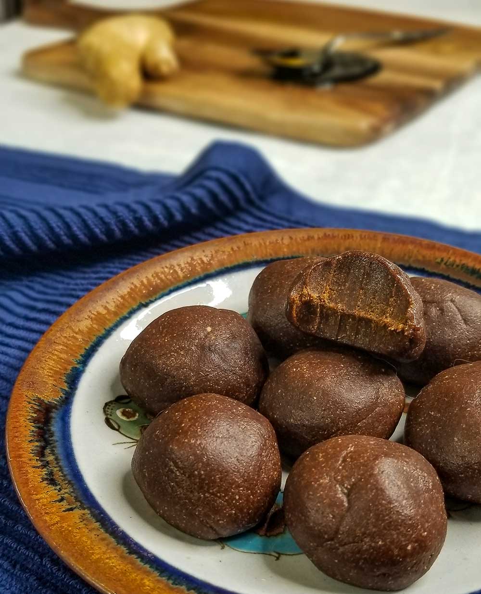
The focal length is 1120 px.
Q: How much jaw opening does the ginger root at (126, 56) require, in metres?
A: 0.049 m
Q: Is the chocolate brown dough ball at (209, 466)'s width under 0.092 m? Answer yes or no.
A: yes
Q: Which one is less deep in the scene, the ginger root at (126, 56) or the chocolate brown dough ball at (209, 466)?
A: the chocolate brown dough ball
